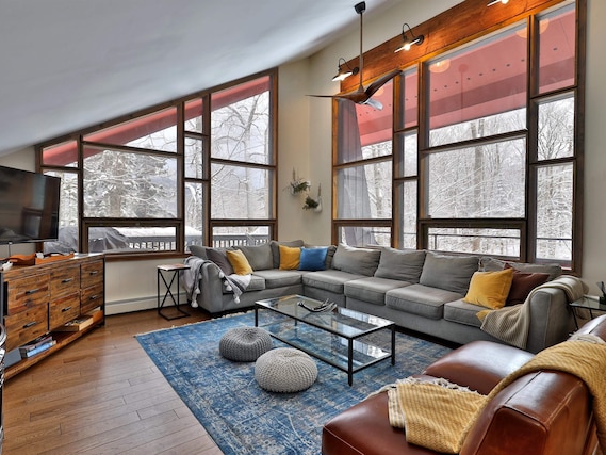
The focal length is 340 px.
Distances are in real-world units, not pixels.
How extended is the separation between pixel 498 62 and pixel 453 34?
0.66 metres

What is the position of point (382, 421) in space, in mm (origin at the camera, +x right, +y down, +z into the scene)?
(306, 746, 1329)

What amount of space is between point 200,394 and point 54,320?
64.2 inches

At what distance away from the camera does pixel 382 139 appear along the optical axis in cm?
501

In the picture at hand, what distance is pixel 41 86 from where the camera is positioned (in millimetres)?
2228

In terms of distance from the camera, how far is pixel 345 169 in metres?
5.58

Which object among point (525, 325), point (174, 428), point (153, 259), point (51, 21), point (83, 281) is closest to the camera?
point (51, 21)

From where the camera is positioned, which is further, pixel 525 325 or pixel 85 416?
pixel 525 325

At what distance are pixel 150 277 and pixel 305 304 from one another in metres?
2.37

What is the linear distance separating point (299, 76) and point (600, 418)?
6.11 meters

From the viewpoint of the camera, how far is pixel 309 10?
3663 mm

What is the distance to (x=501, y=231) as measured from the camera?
382cm

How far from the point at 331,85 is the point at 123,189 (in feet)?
11.8

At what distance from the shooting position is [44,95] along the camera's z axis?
2.40 m

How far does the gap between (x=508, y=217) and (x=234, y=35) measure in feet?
11.0

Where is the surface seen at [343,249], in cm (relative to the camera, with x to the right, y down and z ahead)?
(58, 32, 499)

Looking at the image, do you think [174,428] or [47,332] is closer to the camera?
[174,428]

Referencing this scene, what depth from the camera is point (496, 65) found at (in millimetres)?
3851

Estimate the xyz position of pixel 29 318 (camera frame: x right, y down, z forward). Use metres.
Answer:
(-2.15, 0.71, 2.61)

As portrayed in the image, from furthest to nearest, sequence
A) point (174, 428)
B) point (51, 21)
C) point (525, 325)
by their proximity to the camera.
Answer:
point (525, 325) > point (174, 428) > point (51, 21)

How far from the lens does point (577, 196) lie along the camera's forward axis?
325 cm

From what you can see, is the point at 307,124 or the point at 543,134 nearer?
the point at 543,134

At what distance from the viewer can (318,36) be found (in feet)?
16.3
